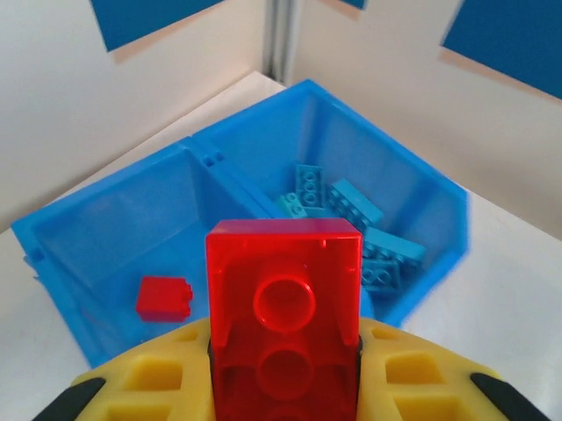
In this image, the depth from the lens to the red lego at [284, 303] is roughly 72 mm.
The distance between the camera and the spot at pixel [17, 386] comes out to 282 mm.
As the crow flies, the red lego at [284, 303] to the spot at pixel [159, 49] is 409 mm.
